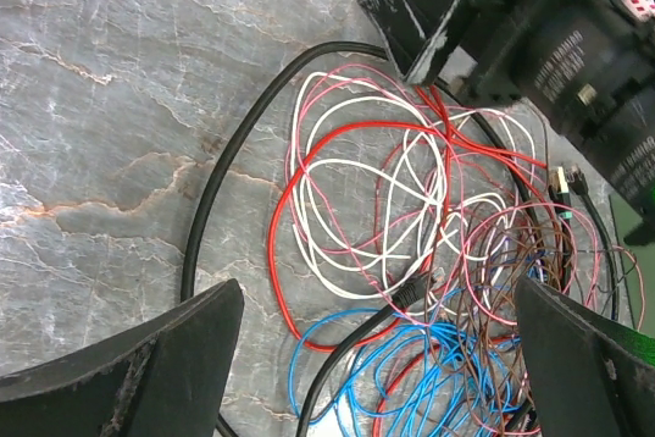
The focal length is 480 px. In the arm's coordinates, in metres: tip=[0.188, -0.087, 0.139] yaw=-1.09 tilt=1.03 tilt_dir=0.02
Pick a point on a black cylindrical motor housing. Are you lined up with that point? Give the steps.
Black cylindrical motor housing: pixel (597, 73)
Going straight down, the gripper lands at: (233, 267)
Gap right in the picture ~ 0.110 m
Gap up in the picture ~ 0.086 m
Picture right, in the arm's axes = (cos(yaw), sin(yaw)) = (cos(-1.09), sin(-1.09)) = (0.462, -0.887)
Picture up, in the arm's axes = (-sin(yaw), cos(yaw)) = (0.887, 0.462)
Move = gap right * picture right + gap up * picture up = 0.110 * (0.462, -0.887) + 0.086 * (0.887, 0.462) = (0.127, -0.058) m
Goal = tip + move = (0.188, -0.087) + (0.127, -0.058) = (0.315, -0.145) m
Length of the move = sqrt(0.127**2 + (-0.058)**2) = 0.140 m
Lined up (within 0.02 m)? 0.140 >= 0.02, so no
